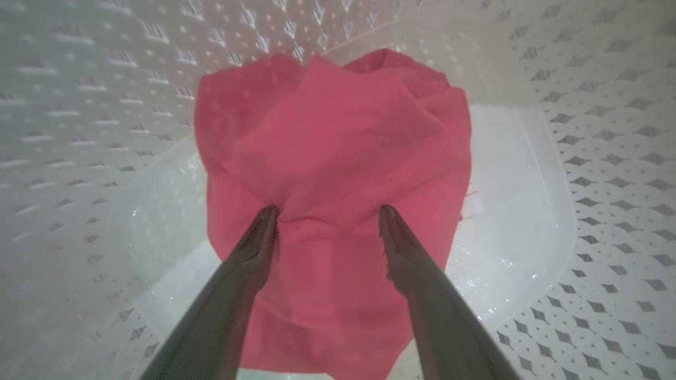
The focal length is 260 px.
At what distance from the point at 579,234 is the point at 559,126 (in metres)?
0.06

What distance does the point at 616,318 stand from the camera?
0.367 feet

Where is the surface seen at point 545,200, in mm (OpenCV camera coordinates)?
(113, 10, 136)

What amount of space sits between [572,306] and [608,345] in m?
0.02

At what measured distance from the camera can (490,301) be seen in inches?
6.26

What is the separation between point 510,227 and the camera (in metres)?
0.15

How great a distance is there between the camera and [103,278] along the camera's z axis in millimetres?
131

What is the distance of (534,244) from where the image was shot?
0.15m

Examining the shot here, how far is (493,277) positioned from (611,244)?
0.06 metres

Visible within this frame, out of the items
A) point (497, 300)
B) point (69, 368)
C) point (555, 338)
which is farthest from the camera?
point (497, 300)

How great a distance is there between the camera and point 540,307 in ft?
0.47

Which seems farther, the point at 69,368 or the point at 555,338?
the point at 555,338

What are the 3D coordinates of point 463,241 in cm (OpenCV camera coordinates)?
(7.8, 3.7, 15.7)

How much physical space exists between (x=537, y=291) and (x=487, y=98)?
0.384 ft

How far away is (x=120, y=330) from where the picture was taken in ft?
0.45

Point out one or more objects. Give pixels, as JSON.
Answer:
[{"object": "red garment", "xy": [338, 132]}]

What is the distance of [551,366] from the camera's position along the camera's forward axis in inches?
4.99
